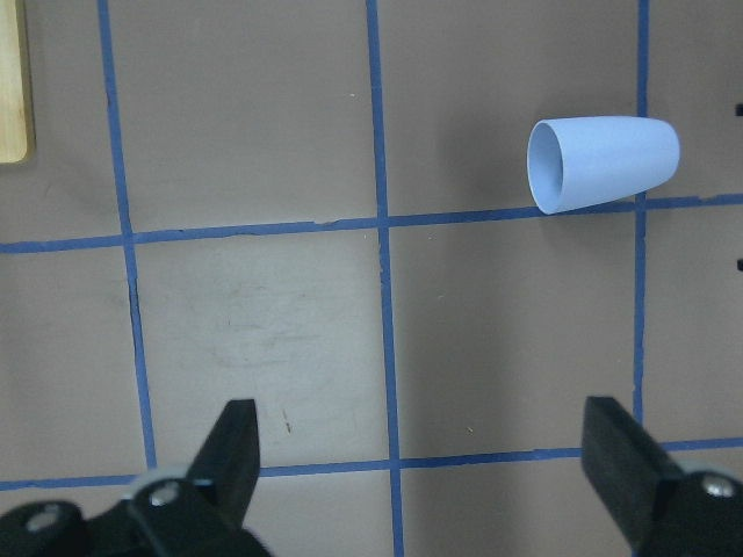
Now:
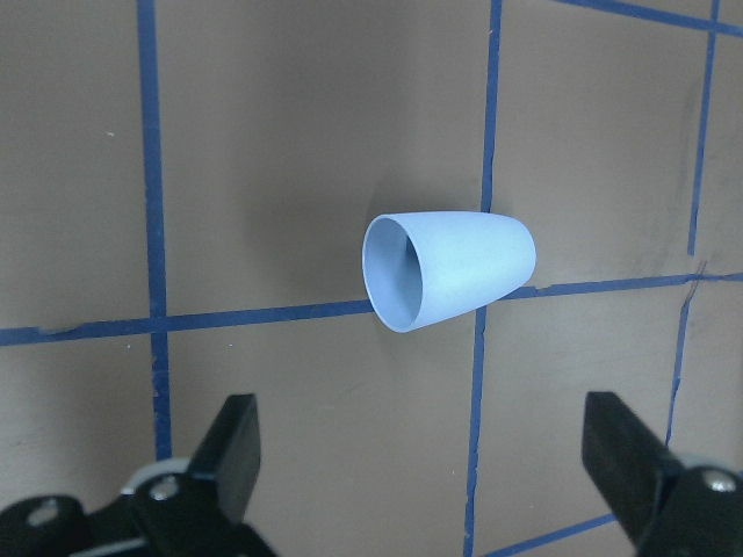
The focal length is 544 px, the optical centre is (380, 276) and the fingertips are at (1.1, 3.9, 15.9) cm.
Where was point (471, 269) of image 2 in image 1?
[611, 161]
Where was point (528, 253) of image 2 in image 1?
[672, 150]
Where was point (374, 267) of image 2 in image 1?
[536, 170]
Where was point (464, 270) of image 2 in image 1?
[607, 163]
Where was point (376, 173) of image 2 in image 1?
[539, 96]
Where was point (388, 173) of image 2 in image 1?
[549, 95]
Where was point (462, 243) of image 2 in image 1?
[603, 139]
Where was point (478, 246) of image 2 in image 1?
[619, 142]
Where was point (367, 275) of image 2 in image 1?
[531, 177]
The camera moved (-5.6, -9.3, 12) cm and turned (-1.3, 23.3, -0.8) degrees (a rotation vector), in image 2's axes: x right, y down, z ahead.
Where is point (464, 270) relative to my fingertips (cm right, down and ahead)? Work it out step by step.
In image 1: (607, 163)
Lens distortion: small
With the camera's turn undone = (607, 163) rotated by (1.3, -23.3, 0.8) degrees = (376, 161)
Parallax in y = 161 - 270 = -109 px
Pixels from centre = 161 - 276 = -115 px
Depth = (focal length * move down - pixels from centre * move ahead) / parallax = (544 * (-9.3) - (-115) * 12) / (-109) = (-5059.2 - (-1380)) / (-109) = -3679.2 / (-109) = 33.8 cm
Right of the camera = (x - centre x) * depth / focal length = (464 - 380) * 33.8 / 544 = 5.2 cm
Down from the camera = (y - centre y) * depth / focal length = (270 - 276) * 33.8 / 544 = -0.4 cm
Offset = (right, down, depth) - fingertips = (5.2, -0.4, 33.8) - (1.1, 3.9, 15.9) = (4.1, -4.3, 17.9) cm
Is that point where the fingertips would close? no
